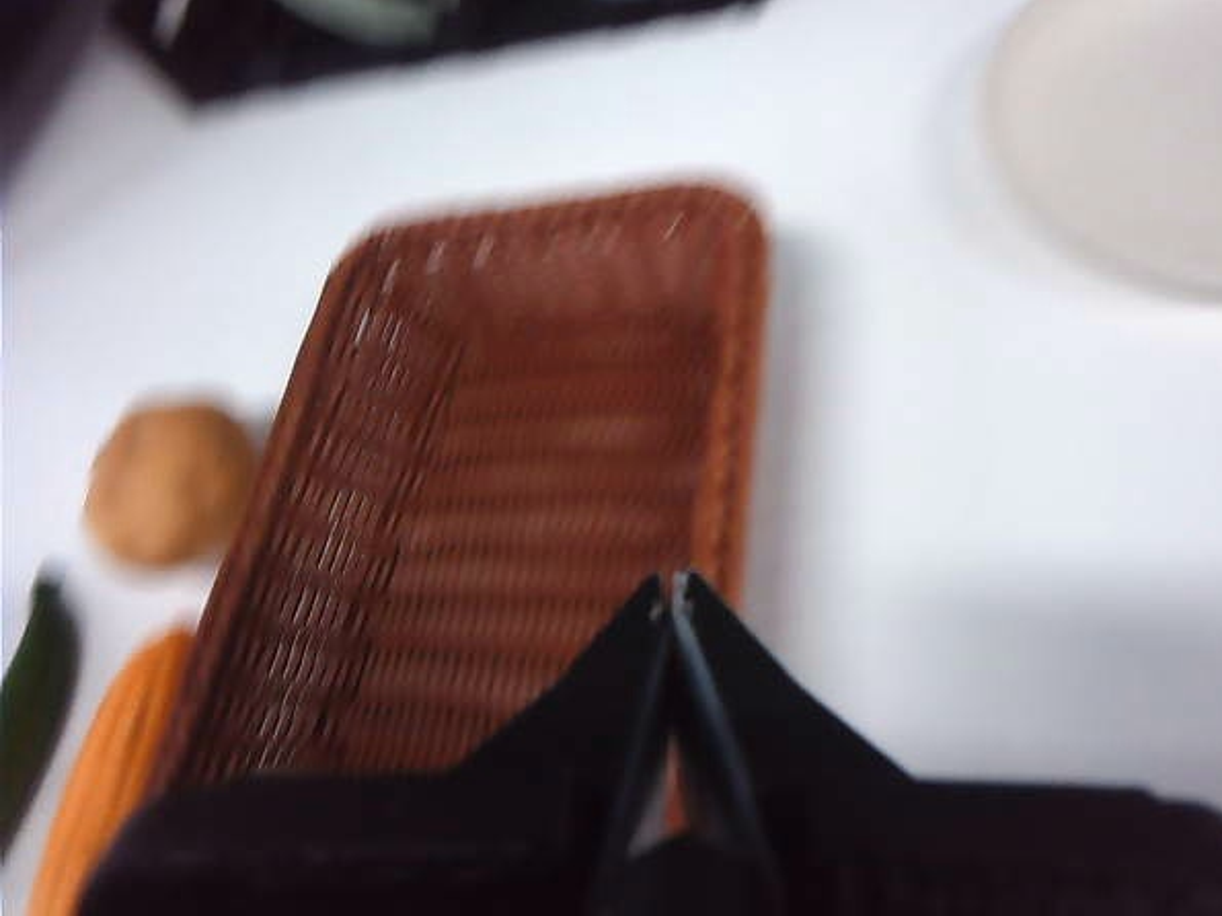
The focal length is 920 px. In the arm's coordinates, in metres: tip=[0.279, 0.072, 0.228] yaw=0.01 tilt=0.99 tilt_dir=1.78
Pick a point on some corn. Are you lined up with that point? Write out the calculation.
Corn: at (103, 752)
Spot straight below the gripper: (858, 870)
Gap right in the image ≈ -0.244 m
Gap up in the image ≈ 0.037 m
Image right, in the arm's axes = (cos(yaw), sin(yaw)) = (cos(0.01), sin(0.01)) = (1.000, 0.010)
Image up, in the arm's axes = (-sin(yaw), cos(yaw)) = (-0.010, 1.000)
Move = gap right * image right + gap up * image up = -0.244 * (1.000, 0.010) + 0.037 * (-0.010, 1.000) = (-0.244, 0.035) m
New position = tip + move = (0.279, 0.072) + (-0.244, 0.035) = (0.035, 0.107) m
Length of the move = sqrt((-0.244)^2 + 0.035^2) = 0.246 m
Lined up (within 0.02 m)? 0.246 >= 0.02, so no
